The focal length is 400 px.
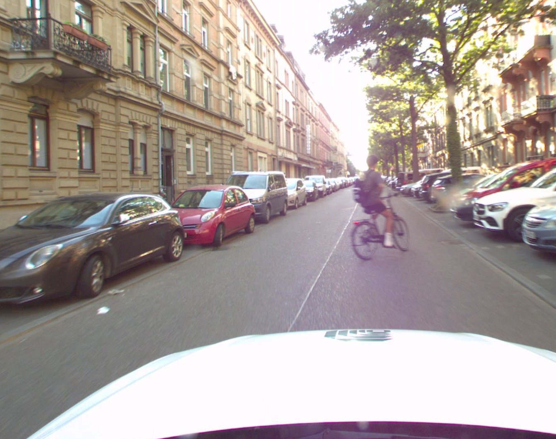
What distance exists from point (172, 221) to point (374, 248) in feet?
13.4

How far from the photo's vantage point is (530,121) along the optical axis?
21786 mm

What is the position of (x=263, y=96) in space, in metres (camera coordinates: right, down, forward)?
(-1.14, -10.71, 35.35)

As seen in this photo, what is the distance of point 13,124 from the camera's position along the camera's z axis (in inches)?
472

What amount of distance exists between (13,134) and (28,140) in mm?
585

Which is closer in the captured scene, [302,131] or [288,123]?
[288,123]

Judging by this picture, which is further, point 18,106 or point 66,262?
point 18,106

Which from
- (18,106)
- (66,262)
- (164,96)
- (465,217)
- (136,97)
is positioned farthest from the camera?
(164,96)

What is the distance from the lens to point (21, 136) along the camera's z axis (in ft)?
40.1

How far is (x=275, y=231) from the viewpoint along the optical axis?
12445 millimetres

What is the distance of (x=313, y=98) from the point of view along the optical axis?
64.8 m

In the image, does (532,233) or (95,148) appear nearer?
(532,233)

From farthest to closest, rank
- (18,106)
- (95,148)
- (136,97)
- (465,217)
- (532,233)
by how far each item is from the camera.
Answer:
(136,97) → (95,148) → (18,106) → (465,217) → (532,233)

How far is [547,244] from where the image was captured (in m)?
6.06

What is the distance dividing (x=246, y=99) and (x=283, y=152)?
12.9 metres

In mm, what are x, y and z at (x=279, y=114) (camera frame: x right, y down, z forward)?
(322, -10826, 41677)

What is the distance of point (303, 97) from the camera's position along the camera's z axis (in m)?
56.6

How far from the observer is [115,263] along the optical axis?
277 inches

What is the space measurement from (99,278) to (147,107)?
12831 millimetres

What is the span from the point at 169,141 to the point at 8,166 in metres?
9.33

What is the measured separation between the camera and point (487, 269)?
614 centimetres

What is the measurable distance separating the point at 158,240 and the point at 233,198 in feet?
16.6

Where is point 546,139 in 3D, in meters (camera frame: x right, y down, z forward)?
(16.11, -4.66, 21.44)
